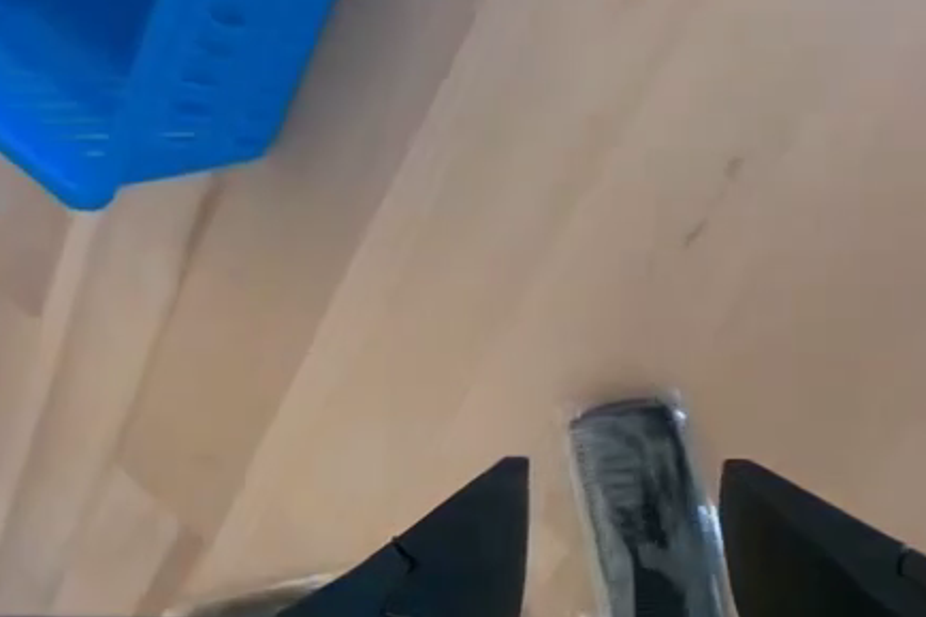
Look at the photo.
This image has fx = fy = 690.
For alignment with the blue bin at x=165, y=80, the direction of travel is left.
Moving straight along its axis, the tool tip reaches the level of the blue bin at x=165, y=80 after 5.6 centimetres.
